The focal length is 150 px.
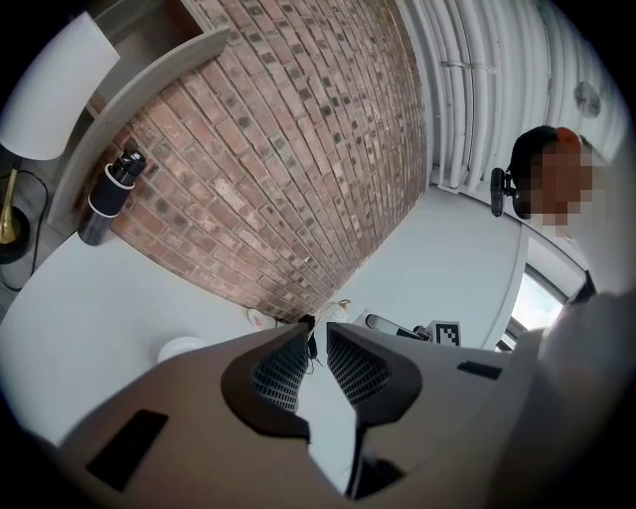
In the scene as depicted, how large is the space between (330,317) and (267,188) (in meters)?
0.592

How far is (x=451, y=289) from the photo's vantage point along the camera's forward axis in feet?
2.882

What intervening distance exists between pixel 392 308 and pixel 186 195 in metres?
1.265

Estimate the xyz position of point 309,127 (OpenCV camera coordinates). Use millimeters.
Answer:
(-22, -451, 450)

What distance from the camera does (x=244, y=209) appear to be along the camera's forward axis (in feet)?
1.574

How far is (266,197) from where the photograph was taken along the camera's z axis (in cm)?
50.5

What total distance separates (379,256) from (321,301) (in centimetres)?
60.1

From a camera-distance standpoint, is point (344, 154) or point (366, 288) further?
point (366, 288)

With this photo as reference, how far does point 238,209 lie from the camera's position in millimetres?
468

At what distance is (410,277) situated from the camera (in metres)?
1.038

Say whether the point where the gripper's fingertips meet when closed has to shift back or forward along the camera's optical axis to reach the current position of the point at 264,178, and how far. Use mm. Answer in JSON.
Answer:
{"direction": "forward", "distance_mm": 356}

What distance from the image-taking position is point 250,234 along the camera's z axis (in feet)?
1.768

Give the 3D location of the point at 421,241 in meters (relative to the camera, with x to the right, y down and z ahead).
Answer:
(0.915, -0.100, 1.140)

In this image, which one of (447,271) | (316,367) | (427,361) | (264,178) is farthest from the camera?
(447,271)

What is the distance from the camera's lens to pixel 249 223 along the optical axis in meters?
0.517

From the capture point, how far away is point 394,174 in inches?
34.42

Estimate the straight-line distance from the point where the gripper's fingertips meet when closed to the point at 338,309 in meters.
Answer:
0.599

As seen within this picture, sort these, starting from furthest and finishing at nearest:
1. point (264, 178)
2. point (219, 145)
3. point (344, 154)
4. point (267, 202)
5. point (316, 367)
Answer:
point (316, 367)
point (344, 154)
point (267, 202)
point (264, 178)
point (219, 145)

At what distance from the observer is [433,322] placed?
217 mm

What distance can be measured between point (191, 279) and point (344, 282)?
1.009 m

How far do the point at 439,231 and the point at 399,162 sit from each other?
28.89 inches

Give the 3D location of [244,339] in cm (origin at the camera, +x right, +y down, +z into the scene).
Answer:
(-3.9, 4.8, 7.2)

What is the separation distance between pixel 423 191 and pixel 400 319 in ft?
4.299

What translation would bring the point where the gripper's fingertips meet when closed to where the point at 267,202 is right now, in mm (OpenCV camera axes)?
(-181, -236, 407)

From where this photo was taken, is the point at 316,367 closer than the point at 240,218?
No

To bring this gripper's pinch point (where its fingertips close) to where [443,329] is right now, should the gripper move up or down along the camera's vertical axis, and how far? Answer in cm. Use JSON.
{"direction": "down", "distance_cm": 8.5}

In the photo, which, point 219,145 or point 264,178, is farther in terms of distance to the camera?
point 264,178
